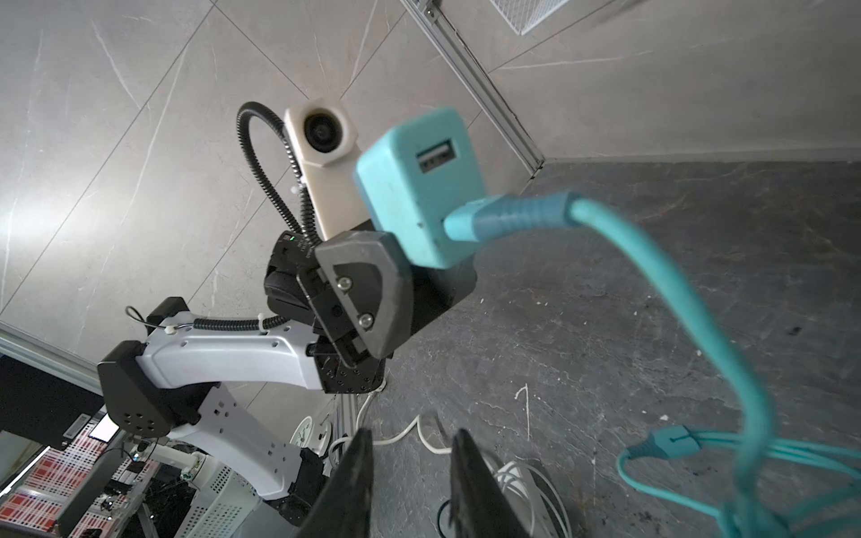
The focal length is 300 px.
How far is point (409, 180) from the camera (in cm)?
8.3
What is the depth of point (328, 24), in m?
0.602
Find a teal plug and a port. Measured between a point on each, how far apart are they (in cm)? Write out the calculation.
Teal plug: pixel (417, 176), depth ≈ 8.3 cm
Port: pixel (437, 155), depth ≈ 8.5 cm
Difference in the image plane ≈ 0.8 cm
Depth difference = 8.5 − 8.3 = 0.2 cm
Distance = √(difference in the image plane² + depth difference²) = √(0.8² + 0.2²) = 0.8 cm
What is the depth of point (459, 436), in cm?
9.1
